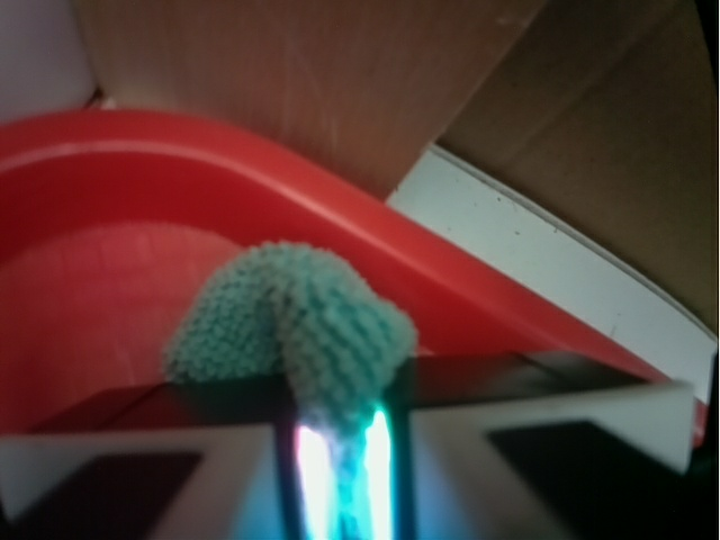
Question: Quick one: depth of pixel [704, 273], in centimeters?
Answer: ~11.5 cm

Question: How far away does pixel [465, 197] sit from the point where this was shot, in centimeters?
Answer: ~10.7 cm

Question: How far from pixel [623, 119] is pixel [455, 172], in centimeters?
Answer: ~4.4 cm

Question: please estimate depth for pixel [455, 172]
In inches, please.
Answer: ~4.3 in

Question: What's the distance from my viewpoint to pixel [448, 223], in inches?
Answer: ~4.0 in

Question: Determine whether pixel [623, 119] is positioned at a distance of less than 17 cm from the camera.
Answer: yes

